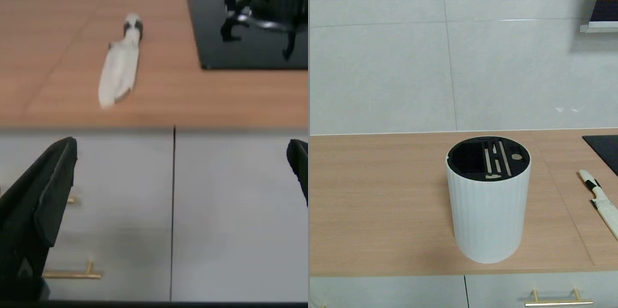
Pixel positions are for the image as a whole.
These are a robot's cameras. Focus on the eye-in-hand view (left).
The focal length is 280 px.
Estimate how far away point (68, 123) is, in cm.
28.2
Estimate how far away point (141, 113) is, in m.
0.279
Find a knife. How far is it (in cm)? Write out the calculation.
Pixel: (120, 70)
Edges: (105, 58), (136, 64)
Size in the image = √((136 - 105)² + (64 - 58)²) = 32 px
Real size ≈ 3.8 cm
Distance = focal length · real size / size in the image = 280 · 3.8 / 32 = 33.2 cm
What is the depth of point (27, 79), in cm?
32.3
